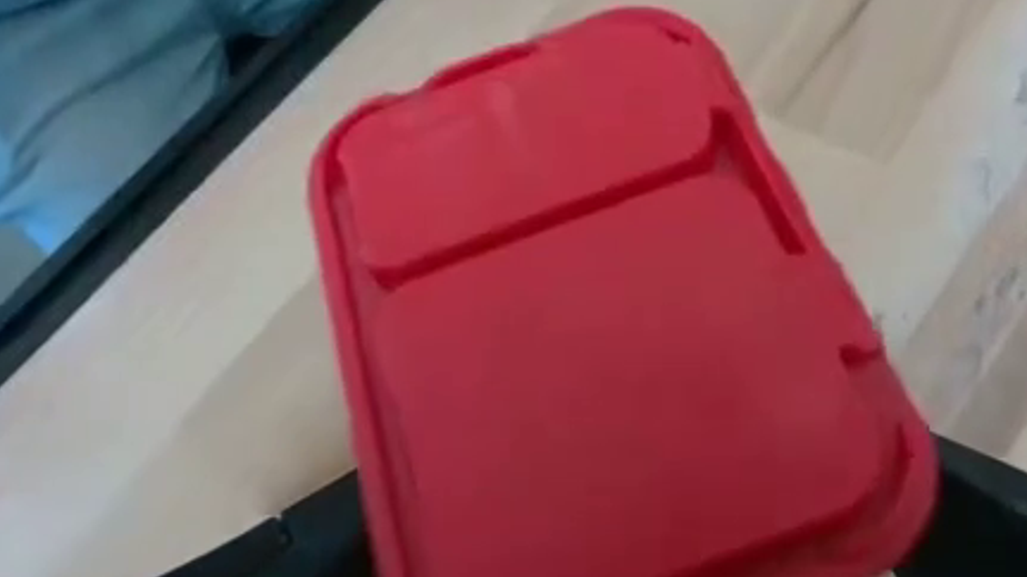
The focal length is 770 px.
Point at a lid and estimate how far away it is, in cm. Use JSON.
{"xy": [646, 461], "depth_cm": 6.3}
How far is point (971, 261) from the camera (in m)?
0.155
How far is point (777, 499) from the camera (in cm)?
6.1
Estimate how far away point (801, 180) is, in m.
0.169
